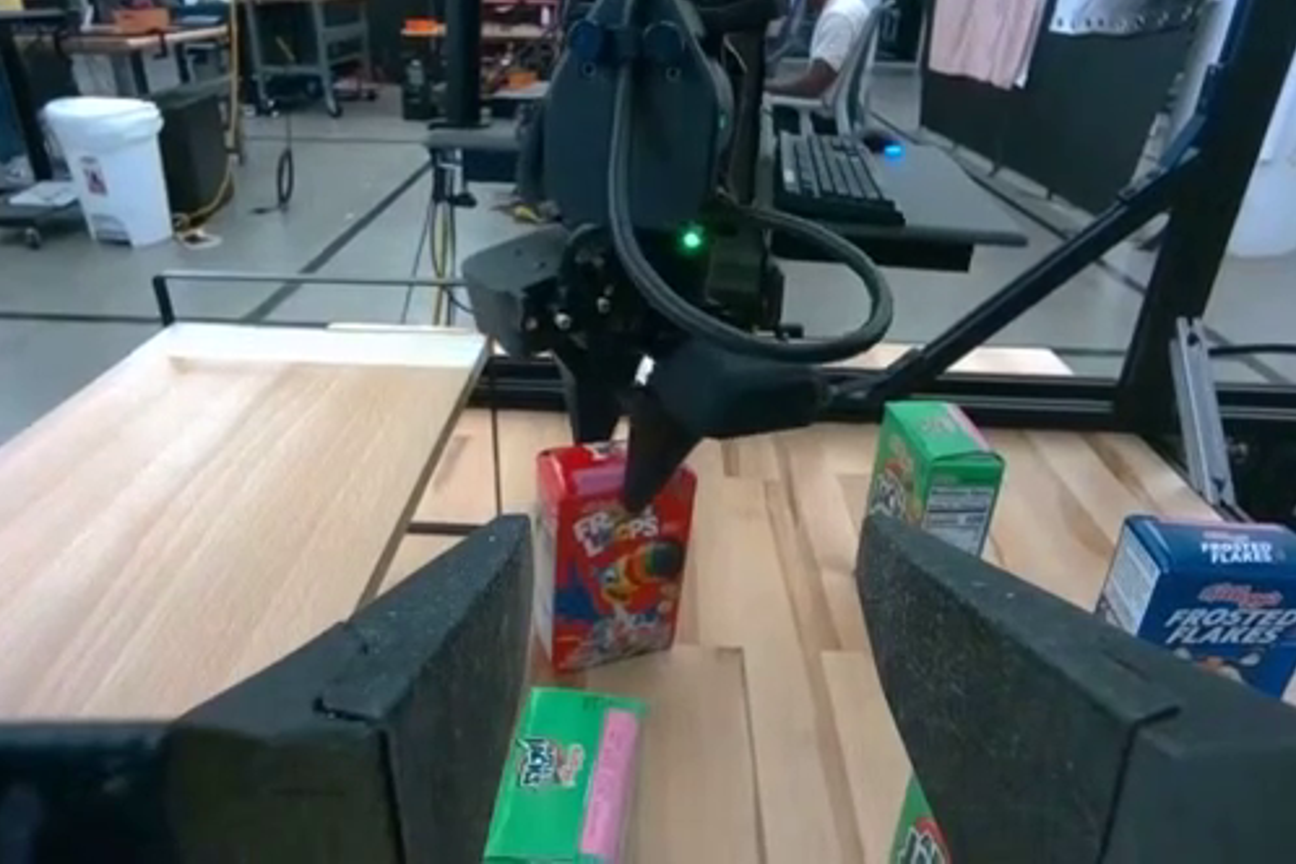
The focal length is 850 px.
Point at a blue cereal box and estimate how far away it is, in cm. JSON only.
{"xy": [1219, 592], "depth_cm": 36.3}
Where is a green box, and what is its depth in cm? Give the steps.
Position in the image: (935, 487)
Edges: (877, 455), (998, 489)
Size in the image = √((998 - 877)² + (489 - 455)²) = 126 px
Actual size ≈ 7.1 cm
Depth = focal length × actual size / size in the image = 850 × 7.1 / 126 = 47.9 cm
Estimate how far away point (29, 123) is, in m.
3.79
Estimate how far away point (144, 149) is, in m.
3.60
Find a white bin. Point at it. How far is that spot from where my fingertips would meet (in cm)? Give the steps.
Where the fingertips would meet: at (699, 550), depth ≈ 11.0 cm
White bin: at (108, 126), depth ≈ 347.5 cm
Forward = object depth - fingertip depth = 347.5 - 11.0 = 336.5 cm
Right of the fingertips ≈ -214.7 cm
Down from the fingertips ≈ -117.3 cm
Distance = √(forward² + right² + down²) = √(336.5² + (-214.7)² + (-117.3)²) = 416.0 cm
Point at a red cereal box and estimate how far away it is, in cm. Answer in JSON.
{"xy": [605, 550], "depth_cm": 42.4}
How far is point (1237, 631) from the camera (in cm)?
37.0
